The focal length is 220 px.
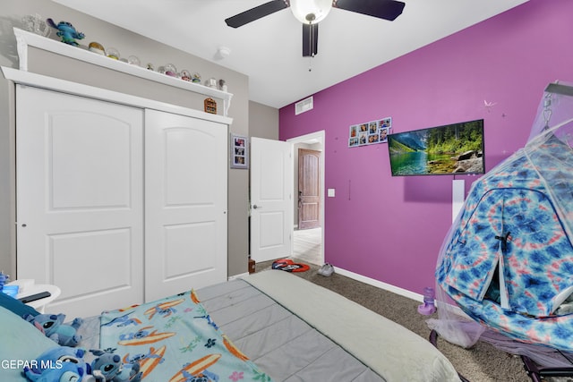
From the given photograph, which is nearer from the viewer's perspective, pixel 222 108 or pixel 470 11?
pixel 470 11

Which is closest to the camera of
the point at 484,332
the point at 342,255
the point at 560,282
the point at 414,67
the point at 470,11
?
the point at 560,282

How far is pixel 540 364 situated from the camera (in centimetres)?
124

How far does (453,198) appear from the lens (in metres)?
2.15

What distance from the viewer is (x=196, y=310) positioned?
115cm

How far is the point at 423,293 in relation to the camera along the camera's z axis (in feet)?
7.63

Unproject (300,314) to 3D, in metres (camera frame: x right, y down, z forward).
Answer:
(0.07, 0.62, 1.12)

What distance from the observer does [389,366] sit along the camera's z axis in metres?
0.80

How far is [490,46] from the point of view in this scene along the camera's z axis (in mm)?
1970

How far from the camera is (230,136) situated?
9.34 ft

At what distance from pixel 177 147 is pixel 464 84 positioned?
2923 mm

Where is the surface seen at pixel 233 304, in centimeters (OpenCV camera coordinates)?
(-30, 63, 123)

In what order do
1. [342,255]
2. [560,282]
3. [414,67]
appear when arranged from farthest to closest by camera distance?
1. [342,255]
2. [414,67]
3. [560,282]

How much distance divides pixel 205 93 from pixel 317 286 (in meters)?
2.42

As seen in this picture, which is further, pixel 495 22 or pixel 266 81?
pixel 266 81

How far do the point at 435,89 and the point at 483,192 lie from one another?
5.23 feet

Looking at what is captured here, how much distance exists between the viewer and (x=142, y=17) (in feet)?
6.60

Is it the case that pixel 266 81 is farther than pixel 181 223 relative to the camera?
Yes

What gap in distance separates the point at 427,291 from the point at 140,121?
3280 millimetres

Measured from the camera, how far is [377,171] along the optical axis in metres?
2.77

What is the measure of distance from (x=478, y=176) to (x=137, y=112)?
10.7ft

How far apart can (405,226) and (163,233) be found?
263 centimetres

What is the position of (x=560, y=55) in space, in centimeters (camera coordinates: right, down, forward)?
(205, -102, 166)
